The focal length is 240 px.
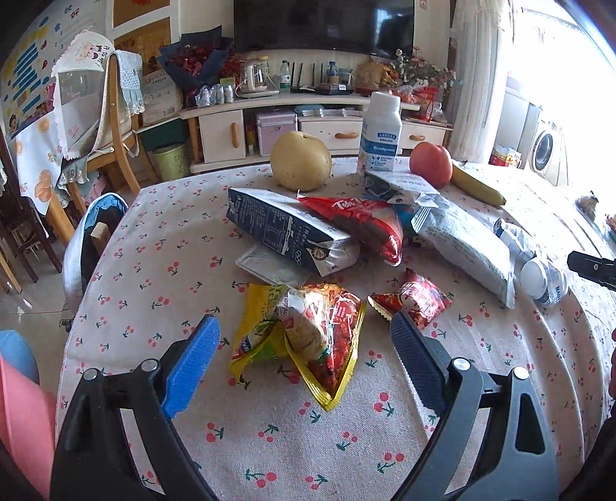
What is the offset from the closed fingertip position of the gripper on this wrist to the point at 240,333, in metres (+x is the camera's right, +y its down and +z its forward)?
(-0.045, 0.023, 0.026)

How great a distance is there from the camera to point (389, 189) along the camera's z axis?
20.4 centimetres

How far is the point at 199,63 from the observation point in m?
0.824

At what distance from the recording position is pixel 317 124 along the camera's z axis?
1176 mm

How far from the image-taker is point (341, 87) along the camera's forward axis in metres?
1.139

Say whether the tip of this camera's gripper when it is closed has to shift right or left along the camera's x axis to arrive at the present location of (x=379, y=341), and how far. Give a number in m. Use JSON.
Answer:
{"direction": "right", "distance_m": 0.056}

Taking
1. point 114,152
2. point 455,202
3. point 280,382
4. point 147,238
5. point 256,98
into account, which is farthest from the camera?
point 256,98

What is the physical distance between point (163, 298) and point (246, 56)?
1.488 meters

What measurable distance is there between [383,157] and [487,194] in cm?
20.0

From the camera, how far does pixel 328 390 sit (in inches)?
4.49

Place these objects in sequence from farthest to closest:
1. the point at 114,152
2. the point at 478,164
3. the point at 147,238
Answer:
the point at 114,152
the point at 478,164
the point at 147,238

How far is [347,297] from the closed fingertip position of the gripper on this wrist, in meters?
0.042

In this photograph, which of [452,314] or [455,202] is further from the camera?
[455,202]

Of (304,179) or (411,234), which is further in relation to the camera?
(304,179)

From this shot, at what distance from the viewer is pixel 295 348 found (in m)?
0.128

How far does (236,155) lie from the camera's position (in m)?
1.201

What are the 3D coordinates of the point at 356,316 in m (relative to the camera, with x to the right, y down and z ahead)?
(0.035, 0.043, 0.151)

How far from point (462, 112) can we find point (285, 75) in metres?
1.267

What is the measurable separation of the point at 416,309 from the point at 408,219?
0.092m

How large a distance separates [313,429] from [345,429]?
20mm

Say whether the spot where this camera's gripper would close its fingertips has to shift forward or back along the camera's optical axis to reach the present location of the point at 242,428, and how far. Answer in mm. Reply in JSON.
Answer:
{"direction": "back", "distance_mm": 18}

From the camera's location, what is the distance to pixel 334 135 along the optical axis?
1.241 meters

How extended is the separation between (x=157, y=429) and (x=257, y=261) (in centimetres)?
16.6

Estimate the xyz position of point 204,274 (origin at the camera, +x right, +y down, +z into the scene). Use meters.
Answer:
(-0.092, 0.021, 0.203)

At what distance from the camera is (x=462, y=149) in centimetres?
135.2

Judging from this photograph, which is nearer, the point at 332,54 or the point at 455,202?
the point at 455,202

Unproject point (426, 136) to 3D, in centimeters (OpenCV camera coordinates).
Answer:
(85.0, -80.6, 134.9)
